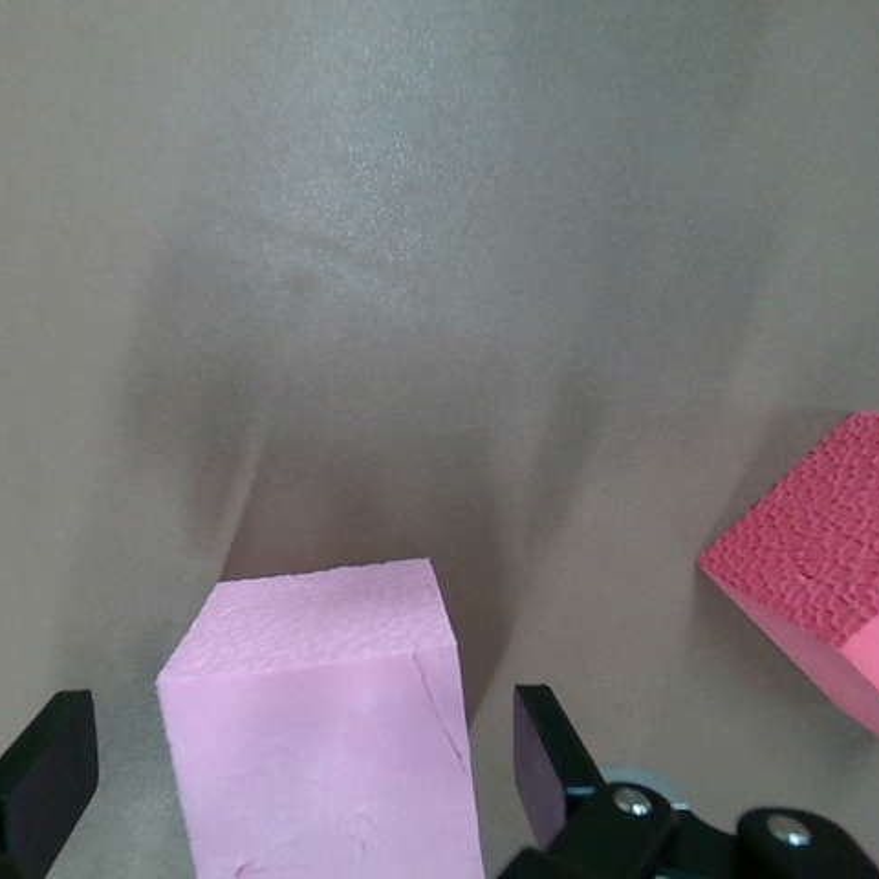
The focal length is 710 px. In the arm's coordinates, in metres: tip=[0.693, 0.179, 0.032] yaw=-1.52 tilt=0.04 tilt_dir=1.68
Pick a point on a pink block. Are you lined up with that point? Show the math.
Pink block: pixel (315, 724)
Going straight down, the gripper lands at: (305, 700)
Offset right in the image ~ 0.004 m
Offset up in the image ~ 0.006 m, ignoring height (the point only appears below the landing spot because of the viewpoint)
Image right, in the arm's axes = (cos(yaw), sin(yaw)) = (cos(-1.52), sin(-1.52)) = (0.051, -0.999)
Image up, in the arm's axes = (-sin(yaw), cos(yaw)) = (0.999, 0.051)
Move = offset right * image right + offset up * image up = 0.004 * (0.051, -0.999) + 0.006 * (0.999, 0.051) = (0.006, -0.004) m
New position = tip + move = (0.693, 0.179) + (0.006, -0.004) = (0.699, 0.175) m
Length of the move = sqrt(0.006**2 + (-0.004)**2) = 0.007 m
Lined up (within 0.02 m)? 0.007 < 0.02, so yes
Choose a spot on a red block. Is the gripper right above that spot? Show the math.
Red block: pixel (843, 570)
Going straight down, the gripper lands at: (305, 700)
Offset right in the image ~ 0.120 m
Offset up in the image ~ 0.031 m
Image right, in the arm's axes = (cos(yaw), sin(yaw)) = (cos(-1.52), sin(-1.52)) = (0.051, -0.999)
Image up, in the arm's axes = (-sin(yaw), cos(yaw)) = (0.999, 0.051)
Move = offset right * image right + offset up * image up = 0.120 * (0.051, -0.999) + 0.031 * (0.999, 0.051) = (0.037, -0.118) m
New position = tip + move = (0.693, 0.179) + (0.037, -0.118) = (0.730, 0.061) m
Length of the move = sqrt(0.037**2 + (-0.118)**2) = 0.124 m
Lined up (within 0.02 m)? 0.124 >= 0.02, so no
